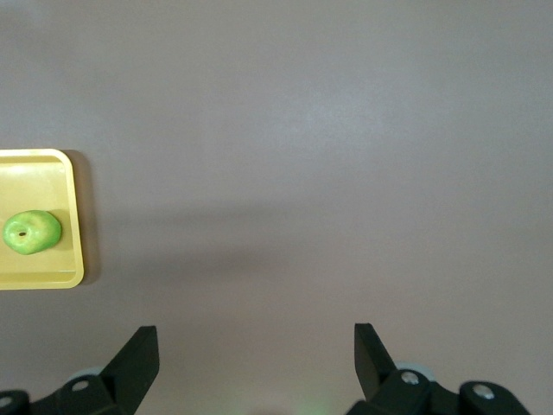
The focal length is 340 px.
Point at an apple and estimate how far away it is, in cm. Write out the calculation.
Location: (31, 231)
Edge pixels: (26, 211), (36, 252)
Size in the image = sqrt((36 - 26)^2 + (252 - 211)^2) = 42 px
True size ≈ 7.5 cm
Depth = focal length * true size / size in the image = 340 * 7.5 / 42 = 60.7 cm
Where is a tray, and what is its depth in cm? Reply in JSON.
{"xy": [37, 181], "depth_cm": 62.9}
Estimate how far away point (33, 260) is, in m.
0.65
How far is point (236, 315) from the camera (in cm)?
66.7
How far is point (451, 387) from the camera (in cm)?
68.6
